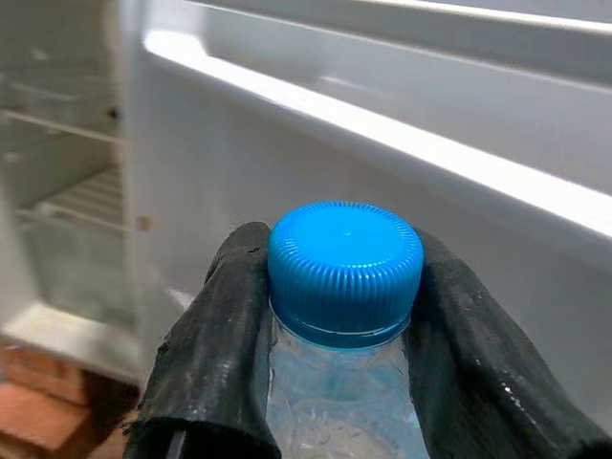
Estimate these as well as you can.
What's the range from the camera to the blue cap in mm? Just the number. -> 67
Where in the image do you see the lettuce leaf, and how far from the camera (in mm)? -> no lettuce leaf visible
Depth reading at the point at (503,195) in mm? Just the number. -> 124
